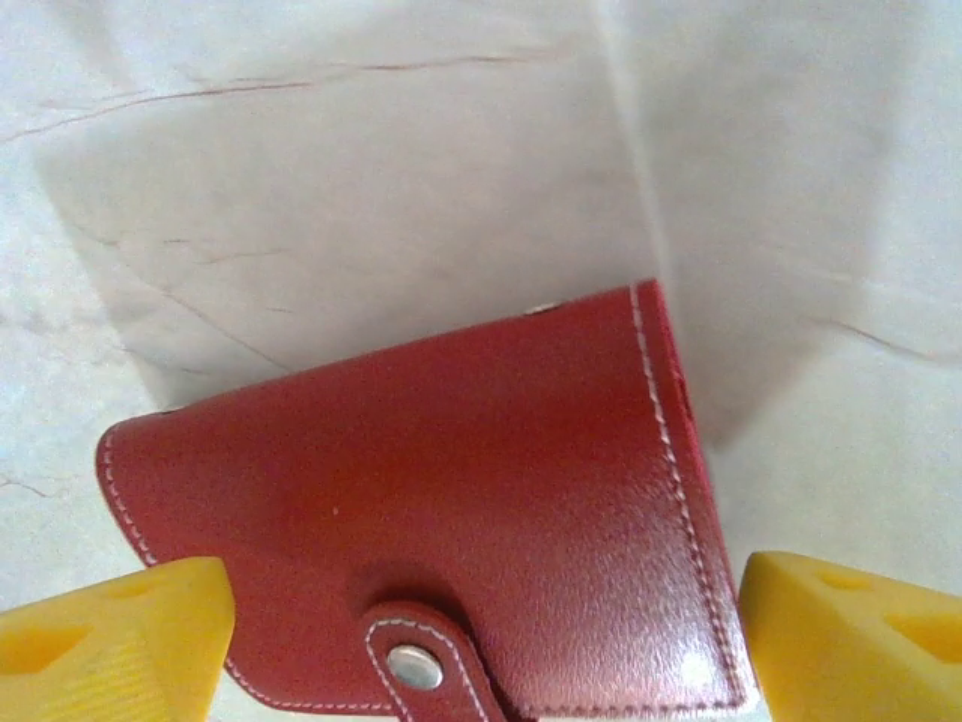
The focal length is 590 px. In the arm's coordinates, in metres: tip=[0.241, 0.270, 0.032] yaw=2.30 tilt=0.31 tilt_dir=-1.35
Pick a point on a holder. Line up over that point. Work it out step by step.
Holder: pixel (421, 512)
Going straight down, the gripper lands at: (483, 585)
Offset right in the image ≈ -0.009 m
Offset up in the image ≈ 0.014 m
Image right, in the arm's axes = (cos(yaw), sin(yaw)) = (cos(2.30), sin(2.30)) = (-0.666, 0.746)
Image up, in the arm's axes = (-sin(yaw), cos(yaw)) = (-0.746, -0.666)
Move = offset right × image right + offset up × image up = -0.009 × (-0.666, 0.746) + 0.014 × (-0.746, -0.666) = (-0.004, -0.016) m
New position = tip + move = (0.241, 0.270) + (-0.004, -0.016) = (0.237, 0.254) m
Length of the move = √((-0.004)² + (-0.016)²) = 0.016 m
Lined up before moving (within 0.02 m)? 0.016 < 0.02, so yes
